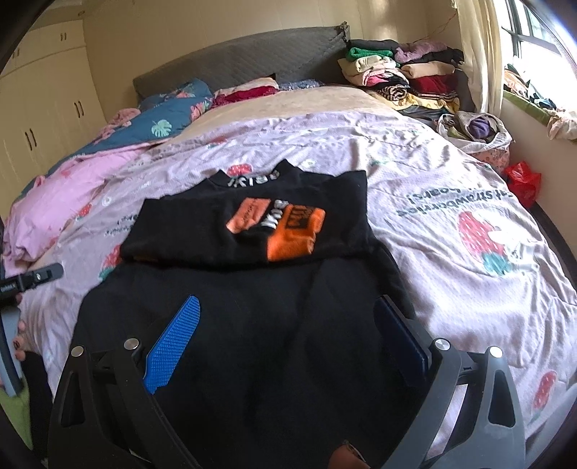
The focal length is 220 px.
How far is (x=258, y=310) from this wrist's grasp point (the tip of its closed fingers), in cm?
8.1

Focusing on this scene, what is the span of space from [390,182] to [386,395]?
311 millimetres

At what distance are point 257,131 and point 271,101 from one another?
0.73m

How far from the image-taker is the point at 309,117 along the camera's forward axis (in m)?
0.62

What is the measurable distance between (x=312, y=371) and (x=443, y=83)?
190.2cm

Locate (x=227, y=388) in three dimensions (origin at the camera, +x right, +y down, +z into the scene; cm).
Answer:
(-4.9, 12.2, 14.4)

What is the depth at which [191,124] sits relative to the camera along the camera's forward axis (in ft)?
3.68

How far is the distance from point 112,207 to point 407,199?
0.66 meters

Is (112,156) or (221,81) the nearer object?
(112,156)

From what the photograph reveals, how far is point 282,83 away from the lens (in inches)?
63.28

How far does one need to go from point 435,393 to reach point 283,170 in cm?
38.4

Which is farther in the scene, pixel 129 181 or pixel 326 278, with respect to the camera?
pixel 129 181

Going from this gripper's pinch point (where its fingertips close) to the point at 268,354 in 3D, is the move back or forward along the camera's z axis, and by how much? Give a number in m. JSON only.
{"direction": "forward", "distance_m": 0.034}

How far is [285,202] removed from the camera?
30.1 cm

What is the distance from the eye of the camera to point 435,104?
3.726 ft

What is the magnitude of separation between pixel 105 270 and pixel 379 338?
1.385 ft

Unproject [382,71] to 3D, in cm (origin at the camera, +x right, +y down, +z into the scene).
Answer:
(66.3, -114.9, 111.2)

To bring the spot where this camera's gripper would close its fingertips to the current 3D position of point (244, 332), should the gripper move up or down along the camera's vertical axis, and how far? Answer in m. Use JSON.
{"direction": "down", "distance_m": 0.048}

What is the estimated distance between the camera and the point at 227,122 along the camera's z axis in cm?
92.9

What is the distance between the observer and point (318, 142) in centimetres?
50.6

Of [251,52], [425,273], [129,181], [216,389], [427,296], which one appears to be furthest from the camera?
[251,52]

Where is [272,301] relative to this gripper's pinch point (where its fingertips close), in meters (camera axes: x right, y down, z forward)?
(-0.015, 0.024, 0.075)

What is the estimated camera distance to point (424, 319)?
0.16m

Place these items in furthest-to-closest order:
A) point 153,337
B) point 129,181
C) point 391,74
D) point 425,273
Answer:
point 391,74
point 129,181
point 425,273
point 153,337

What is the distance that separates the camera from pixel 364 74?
46.05 inches

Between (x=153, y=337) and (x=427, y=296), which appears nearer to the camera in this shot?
(x=153, y=337)

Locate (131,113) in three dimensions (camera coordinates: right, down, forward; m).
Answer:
(-1.038, -0.819, 1.030)
